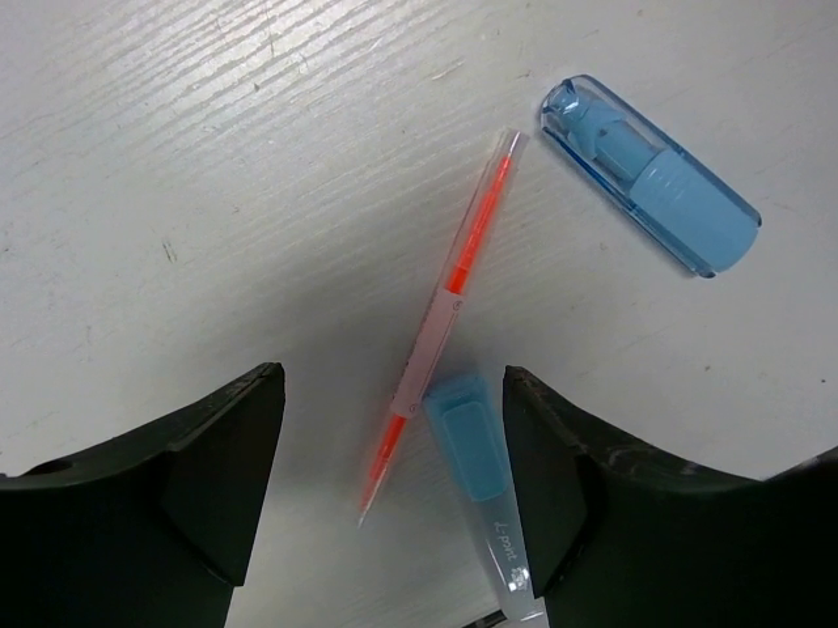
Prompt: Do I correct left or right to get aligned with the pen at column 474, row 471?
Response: right

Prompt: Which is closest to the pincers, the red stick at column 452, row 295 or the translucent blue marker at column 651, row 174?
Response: red stick

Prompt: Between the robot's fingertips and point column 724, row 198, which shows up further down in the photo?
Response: the robot's fingertips

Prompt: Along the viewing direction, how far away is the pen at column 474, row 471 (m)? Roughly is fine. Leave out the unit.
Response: 0.18

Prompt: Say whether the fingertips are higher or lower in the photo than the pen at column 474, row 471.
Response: higher

